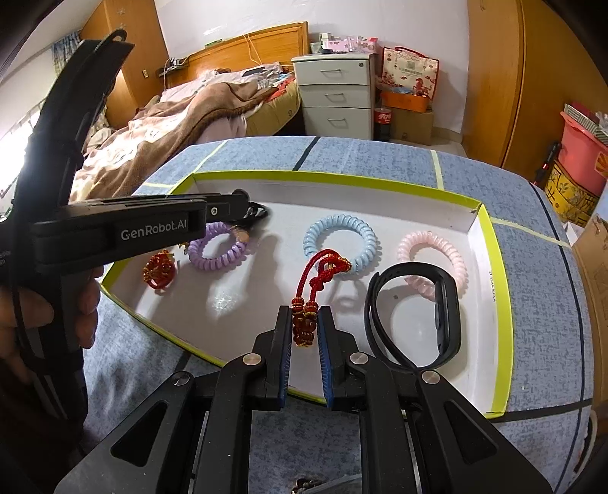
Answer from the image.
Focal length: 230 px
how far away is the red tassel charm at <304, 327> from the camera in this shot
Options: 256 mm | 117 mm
117 mm
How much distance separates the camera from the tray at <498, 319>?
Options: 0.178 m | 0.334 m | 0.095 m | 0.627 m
0.095 m
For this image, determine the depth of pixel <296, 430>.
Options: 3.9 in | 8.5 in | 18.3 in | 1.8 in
3.9 in
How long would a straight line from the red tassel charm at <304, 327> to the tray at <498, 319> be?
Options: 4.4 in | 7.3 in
4.4 in
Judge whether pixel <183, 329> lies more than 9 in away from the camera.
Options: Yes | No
No
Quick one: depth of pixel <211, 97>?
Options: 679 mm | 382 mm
679 mm
